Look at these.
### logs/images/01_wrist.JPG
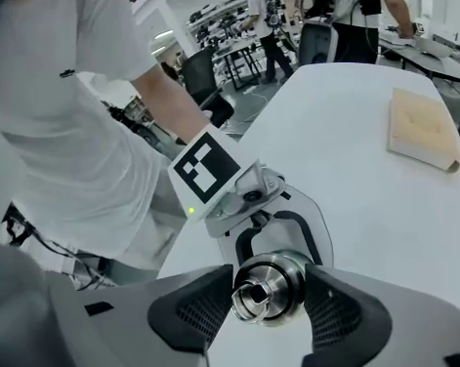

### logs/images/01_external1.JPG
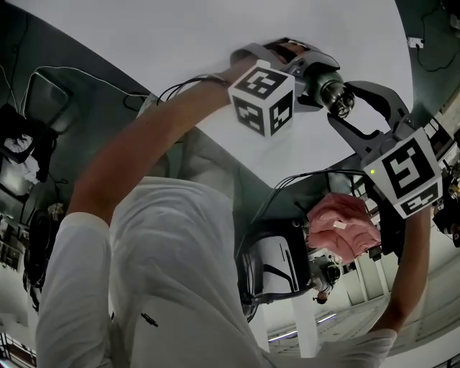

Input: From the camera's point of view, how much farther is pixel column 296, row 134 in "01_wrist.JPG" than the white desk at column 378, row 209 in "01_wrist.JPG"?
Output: about 0.179 m
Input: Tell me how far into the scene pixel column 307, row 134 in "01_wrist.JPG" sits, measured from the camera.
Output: about 0.318 m
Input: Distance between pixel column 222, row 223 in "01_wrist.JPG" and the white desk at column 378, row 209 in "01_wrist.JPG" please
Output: about 0.242 m
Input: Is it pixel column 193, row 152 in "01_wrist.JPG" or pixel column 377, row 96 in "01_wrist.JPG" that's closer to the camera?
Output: pixel column 193, row 152 in "01_wrist.JPG"
